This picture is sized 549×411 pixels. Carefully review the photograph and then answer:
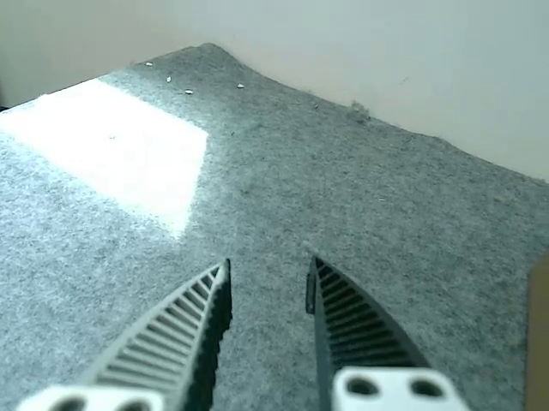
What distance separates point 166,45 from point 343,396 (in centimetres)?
73.5

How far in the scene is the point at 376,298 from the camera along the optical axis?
0.930 ft

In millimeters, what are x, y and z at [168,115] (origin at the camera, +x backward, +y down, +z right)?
(-465, -111, -125)

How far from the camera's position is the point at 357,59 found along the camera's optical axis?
0.496 metres

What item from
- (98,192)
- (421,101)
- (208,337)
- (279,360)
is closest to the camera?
(208,337)

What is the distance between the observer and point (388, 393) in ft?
0.235

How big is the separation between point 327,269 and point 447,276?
0.220m

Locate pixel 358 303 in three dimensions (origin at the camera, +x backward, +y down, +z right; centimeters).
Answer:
(-10.7, 2.7, 2.4)

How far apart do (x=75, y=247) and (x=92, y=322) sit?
0.072m

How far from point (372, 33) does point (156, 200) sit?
0.329 m

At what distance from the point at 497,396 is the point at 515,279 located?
114mm

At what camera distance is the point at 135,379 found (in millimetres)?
80

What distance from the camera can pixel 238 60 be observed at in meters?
0.607

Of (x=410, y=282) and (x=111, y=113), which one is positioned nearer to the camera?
(x=410, y=282)

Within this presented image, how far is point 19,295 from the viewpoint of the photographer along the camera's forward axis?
254 millimetres

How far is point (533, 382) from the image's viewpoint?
0.760ft

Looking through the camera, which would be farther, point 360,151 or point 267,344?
point 360,151

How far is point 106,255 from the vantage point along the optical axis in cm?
28.8

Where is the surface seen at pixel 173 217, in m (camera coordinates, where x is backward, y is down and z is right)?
(-0.328, 0.008, -0.084)

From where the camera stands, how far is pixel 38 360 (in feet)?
0.732

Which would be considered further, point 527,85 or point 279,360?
point 527,85

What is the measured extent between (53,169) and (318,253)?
0.256 meters

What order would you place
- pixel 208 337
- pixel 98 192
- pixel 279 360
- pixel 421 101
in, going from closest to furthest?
1. pixel 208 337
2. pixel 279 360
3. pixel 98 192
4. pixel 421 101
